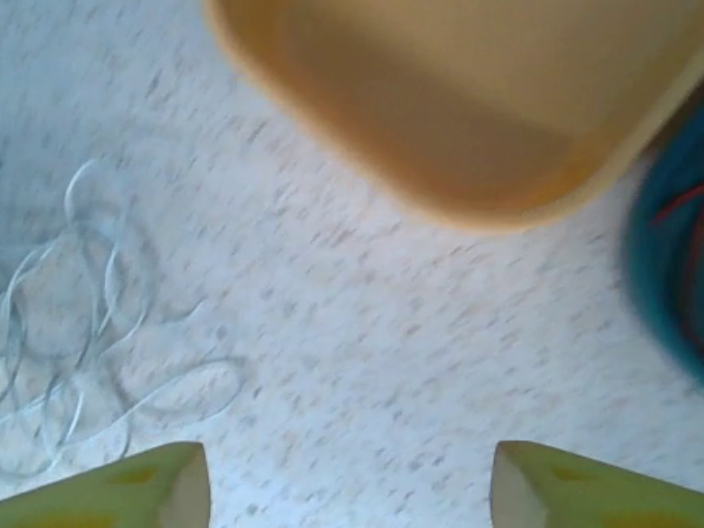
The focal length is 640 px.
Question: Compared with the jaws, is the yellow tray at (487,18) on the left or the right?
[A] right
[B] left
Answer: [A] right

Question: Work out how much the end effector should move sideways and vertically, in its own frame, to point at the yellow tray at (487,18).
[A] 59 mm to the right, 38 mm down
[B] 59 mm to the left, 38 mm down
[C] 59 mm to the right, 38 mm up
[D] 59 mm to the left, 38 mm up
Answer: [C] 59 mm to the right, 38 mm up

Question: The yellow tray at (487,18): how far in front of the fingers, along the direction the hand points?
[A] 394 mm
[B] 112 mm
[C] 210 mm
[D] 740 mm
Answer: [C] 210 mm

